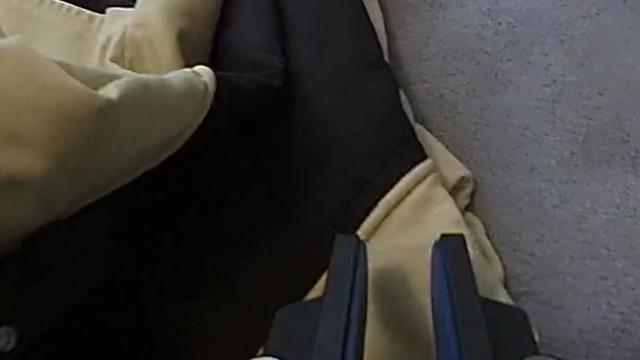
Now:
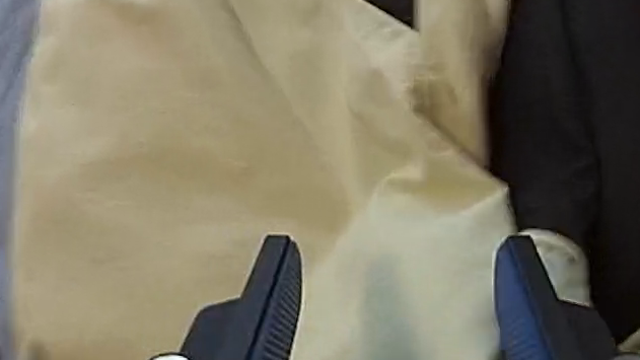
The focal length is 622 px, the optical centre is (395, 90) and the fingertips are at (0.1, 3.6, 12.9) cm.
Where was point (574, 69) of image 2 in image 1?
[285, 28]
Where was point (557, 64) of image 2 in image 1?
[264, 22]
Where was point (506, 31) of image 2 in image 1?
[220, 6]
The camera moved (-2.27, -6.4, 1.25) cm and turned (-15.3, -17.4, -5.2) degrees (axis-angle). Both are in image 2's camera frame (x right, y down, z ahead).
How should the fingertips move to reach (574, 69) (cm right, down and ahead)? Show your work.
Same point in image 1: (285, 28)
Lens distortion: small
With the camera's turn undone = (285, 28) rotated by (15.3, 17.4, 5.2) degrees = (490, -150)
Disparity in y = -150 − 69 = -219 px
Pixels from centre = -150 − 90 = -240 px
Depth = (focal length × move down − pixels from centre × move ahead) / disparity = (622 × (-6.4) − (-240) × 1.25) / (-219) = (-3980.8 − (-300)) / (-219) = -3680.8 / (-219) = 16.8 cm
Right of the camera ≈ 5.0 cm
Down from the camera ≈ -0.6 cm
Offset = (right, down, depth) − fingertips = (5.0, -0.6, 16.8) − (0.1, 3.6, 12.9) = (4.9, -4.2, 3.9) cm
Is that point where the fingertips would close? no
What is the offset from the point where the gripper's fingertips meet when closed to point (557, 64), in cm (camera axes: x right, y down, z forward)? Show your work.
Same point in image 1: (264, 22)
Lens distortion: small
With the camera's turn undone = (264, 22) rotated by (15.3, 17.4, 5.2) degrees = (468, -158)
Disparity in y = -158 − 64 = -222 px
Pixels from centre = -158 − 90 = -248 px
Depth = (focal length × move down − pixels from centre × move ahead) / disparity = (622 × (-6.4) − (-248) × 1.25) / (-222) = (-3980.8 − (-310)) / (-222) = -3670.8 / (-222) = 16.5 cm
Right of the camera = (x − centre x) × depth / focal length = (557 − 395) × 16.5 / 622 = 4.3 cm
Down from the camera = (y − centre y) × depth / focal length = (64 − 90) × 16.5 / 622 = -0.7 cm
Offset = (right, down, depth) − fingertips = (4.3, -0.7, 16.5) − (0.1, 3.6, 12.9) = (4.2, -4.3, 3.6) cm
Is that point where the fingertips would close? no
